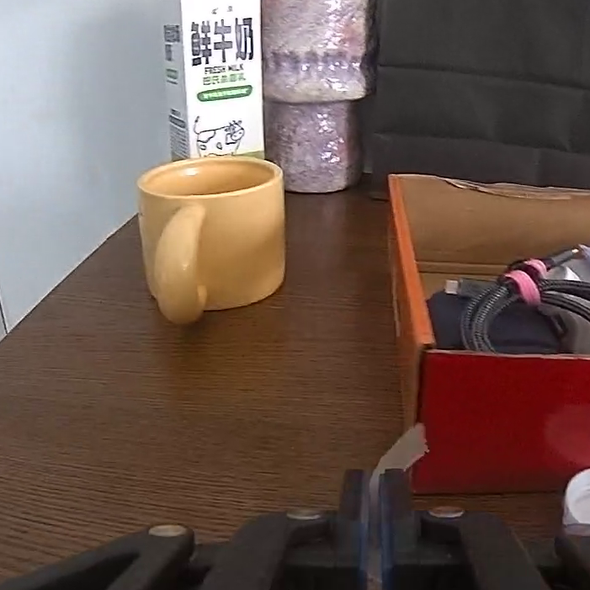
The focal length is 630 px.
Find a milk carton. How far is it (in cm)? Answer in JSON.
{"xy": [212, 2], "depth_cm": 46.5}
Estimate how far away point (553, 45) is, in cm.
51.8
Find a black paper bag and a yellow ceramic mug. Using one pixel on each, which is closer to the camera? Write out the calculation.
Black paper bag: pixel (516, 13), depth ≈ 51.0 cm
Yellow ceramic mug: pixel (212, 215), depth ≈ 35.3 cm
Depths: 35.3 < 51.0
Closer: yellow ceramic mug
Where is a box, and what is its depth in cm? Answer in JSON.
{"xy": [507, 423], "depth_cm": 23.2}
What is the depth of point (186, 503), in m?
0.245
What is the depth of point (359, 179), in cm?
62.8
